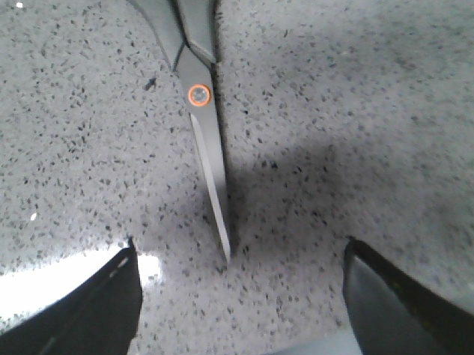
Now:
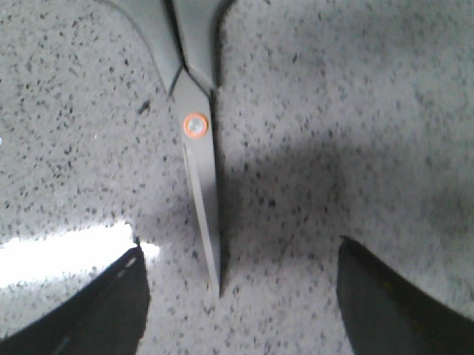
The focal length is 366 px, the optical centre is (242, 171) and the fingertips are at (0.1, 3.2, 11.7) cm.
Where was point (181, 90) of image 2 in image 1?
[184, 64]
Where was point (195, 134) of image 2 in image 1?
[199, 102]
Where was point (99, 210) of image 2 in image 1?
[112, 180]
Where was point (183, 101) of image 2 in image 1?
[186, 74]
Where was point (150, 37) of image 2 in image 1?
[155, 18]
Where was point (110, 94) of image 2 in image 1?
[118, 73]
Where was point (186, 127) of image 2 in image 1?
[191, 97]
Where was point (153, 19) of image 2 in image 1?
[156, 2]
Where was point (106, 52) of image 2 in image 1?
[114, 36]
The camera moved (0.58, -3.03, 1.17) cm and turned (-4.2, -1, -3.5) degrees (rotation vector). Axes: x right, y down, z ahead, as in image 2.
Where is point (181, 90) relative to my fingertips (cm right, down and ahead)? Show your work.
Same point in image 1: (184, 64)
Lens distortion: small
With the camera's turn undone = (184, 64) rotated by (4.2, 1, 3.5) degrees = (197, 31)
Shift in y = 31 - 90 = -59 px
Pixels from centre = 31 - 171 = -140 px
Depth = (focal length * move down - pixels from centre * move ahead) / shift = (366 * (-3.03) - (-140) * 1.17) / (-59) = (-1108.98 - (-163.8)) / (-59) = -945.18 / (-59) = 16.0 cm
Right of the camera = (x - centre x) * depth / focal length = (181 - 242) * 16.0 / 366 = -2.7 cm
Down from the camera = (y - centre y) * depth / focal length = (90 - 171) * 16.0 / 366 = -3.5 cm
From the fingertips = (right, down, depth) - fingertips = (-2.7, -3.5, 16.0) - (0.1, 3.2, 11.7) = (-2.8, -6.7, 4.3) cm
If I closed now, would that point be between the fingertips? no
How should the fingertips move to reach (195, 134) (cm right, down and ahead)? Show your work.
Same point in image 1: (199, 102)
Lens distortion: small
With the camera's turn undone = (199, 102) rotated by (4.2, 1, 3.5) degrees = (210, 72)
Shift in y = 72 - 134 = -62 px
Pixels from centre = 72 - 171 = -99 px
Depth = (focal length * move down - pixels from centre * move ahead) / shift = (366 * (-3.03) - (-99) * 1.17) / (-62) = (-1108.98 - (-115.83)) / (-62) = -993.15 / (-62) = 16.0 cm
Right of the camera = (x - centre x) * depth / focal length = (195 - 242) * 16.0 / 366 = -2.1 cm
Down from the camera = (y - centre y) * depth / focal length = (134 - 171) * 16.0 / 366 = -1.6 cm
From the fingertips = (right, down, depth) - fingertips = (-2.1, -1.6, 16.0) - (0.1, 3.2, 11.7) = (-2.2, -4.8, 4.3) cm
If I closed now, would that point be between the fingertips? no
